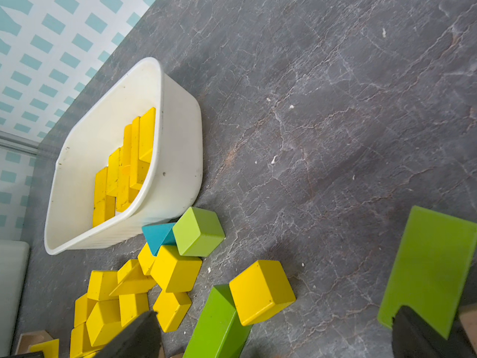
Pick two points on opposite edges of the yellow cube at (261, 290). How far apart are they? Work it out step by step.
True size ~ 4.0 cm
Opposite edges: (234, 303), (287, 279)
Size in pixels = sqrt((287 - 234)**2 + (303 - 279)**2) = 58 px
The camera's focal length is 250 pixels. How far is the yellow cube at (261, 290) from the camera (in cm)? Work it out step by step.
Distance = focal length * true size / size in pixels = 250 * 4.0 / 58 = 17.2 cm
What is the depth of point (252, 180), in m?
0.230
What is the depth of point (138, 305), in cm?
26.7
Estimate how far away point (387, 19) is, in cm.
19.1
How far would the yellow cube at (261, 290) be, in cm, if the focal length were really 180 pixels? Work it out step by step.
Distance = focal length * true size / size in pixels = 180 * 4.0 / 58 = 12.4 cm
